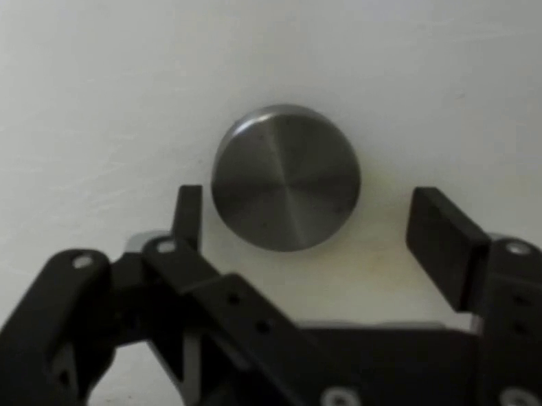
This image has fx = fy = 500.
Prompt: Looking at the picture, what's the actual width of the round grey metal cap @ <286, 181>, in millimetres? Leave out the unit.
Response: 44

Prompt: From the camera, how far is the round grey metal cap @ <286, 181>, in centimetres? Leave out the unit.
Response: 15.0

